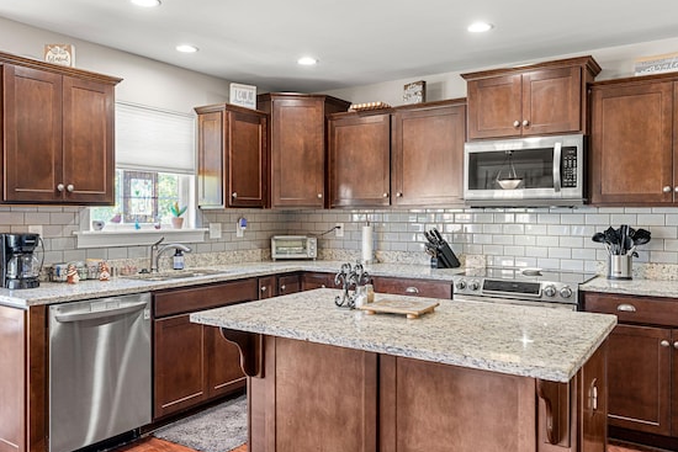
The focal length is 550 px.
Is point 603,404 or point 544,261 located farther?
point 544,261

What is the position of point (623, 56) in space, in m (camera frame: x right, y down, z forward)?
(1.97, -1.18, 3.86)

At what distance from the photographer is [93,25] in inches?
130

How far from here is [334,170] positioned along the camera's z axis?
4.76 m

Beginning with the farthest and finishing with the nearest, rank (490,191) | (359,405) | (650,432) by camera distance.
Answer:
(490,191), (650,432), (359,405)

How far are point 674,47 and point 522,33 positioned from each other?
3.45 ft

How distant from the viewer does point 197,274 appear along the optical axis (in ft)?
12.7

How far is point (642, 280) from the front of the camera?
3694mm

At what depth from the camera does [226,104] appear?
170 inches

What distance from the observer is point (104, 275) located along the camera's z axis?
11.4ft

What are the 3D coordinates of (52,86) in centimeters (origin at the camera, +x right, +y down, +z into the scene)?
(-164, -80, 309)

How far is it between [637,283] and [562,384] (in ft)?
6.87

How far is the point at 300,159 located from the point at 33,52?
2.12 meters

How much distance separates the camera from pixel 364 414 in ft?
6.80

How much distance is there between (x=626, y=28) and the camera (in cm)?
350

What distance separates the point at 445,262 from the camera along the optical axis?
4351 mm

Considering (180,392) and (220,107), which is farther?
(220,107)

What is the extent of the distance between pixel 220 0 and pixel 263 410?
2143mm

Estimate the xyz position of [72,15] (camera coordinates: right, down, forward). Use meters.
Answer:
(-1.55, -1.22, 3.13)

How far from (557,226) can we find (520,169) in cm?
60

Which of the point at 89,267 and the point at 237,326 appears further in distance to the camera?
the point at 89,267

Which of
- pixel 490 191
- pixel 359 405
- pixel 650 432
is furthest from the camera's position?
pixel 490 191

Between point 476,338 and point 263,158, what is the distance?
314cm
